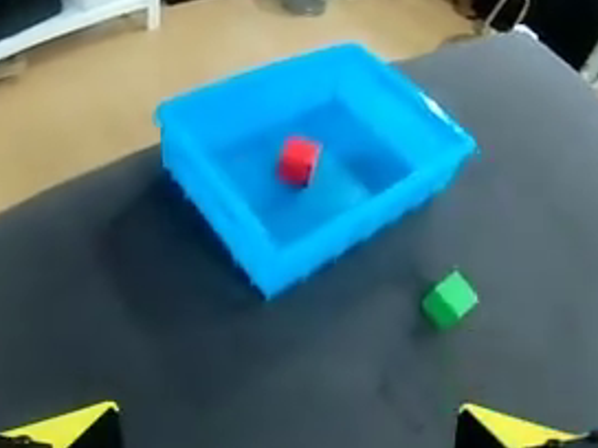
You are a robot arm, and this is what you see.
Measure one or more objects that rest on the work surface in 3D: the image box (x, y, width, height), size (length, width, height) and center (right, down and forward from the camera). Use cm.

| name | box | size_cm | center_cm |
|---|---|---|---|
| green cube | [422, 270, 57, 59] | [3.3, 3.1, 2.8] | [11.8, 6.4, 35.2] |
| blue plastic bin | [156, 44, 319, 255] | [23.9, 18.3, 7.2] | [1.9, -5.9, 39.2] |

